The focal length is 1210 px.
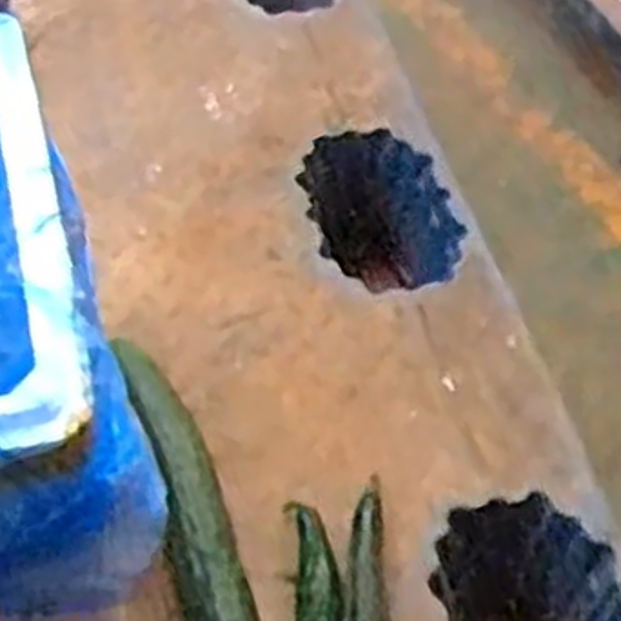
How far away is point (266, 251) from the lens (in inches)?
42.43

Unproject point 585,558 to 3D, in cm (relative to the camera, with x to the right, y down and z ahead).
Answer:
(20.6, 18.6, 93.1)

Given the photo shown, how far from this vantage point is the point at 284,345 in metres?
0.987

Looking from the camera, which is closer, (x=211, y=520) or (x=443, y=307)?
(x=211, y=520)

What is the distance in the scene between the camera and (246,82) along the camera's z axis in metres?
1.275

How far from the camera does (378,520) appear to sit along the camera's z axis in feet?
2.922

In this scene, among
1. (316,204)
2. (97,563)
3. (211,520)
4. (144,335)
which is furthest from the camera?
(316,204)

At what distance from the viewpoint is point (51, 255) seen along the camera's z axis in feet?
2.300

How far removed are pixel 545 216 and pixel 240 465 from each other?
524mm

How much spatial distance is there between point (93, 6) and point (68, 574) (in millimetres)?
862

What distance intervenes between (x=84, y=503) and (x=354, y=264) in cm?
52.8

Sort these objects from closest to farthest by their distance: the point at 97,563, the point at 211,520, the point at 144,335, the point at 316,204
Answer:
the point at 97,563, the point at 211,520, the point at 144,335, the point at 316,204

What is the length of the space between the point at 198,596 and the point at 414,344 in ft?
0.993

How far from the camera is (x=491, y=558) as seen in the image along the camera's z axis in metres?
0.954

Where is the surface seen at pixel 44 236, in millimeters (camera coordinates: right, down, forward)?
(-158, -44, 709)

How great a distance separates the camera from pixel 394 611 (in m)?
0.854

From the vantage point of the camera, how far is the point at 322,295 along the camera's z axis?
1.058 metres

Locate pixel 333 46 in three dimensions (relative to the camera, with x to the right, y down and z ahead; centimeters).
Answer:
(2.6, -29.7, 134.7)

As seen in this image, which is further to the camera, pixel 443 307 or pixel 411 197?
pixel 411 197

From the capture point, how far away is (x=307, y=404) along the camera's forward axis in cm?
95.1

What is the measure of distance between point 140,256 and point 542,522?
42.4cm

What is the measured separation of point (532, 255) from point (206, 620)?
569 mm

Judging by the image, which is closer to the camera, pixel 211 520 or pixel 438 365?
pixel 211 520
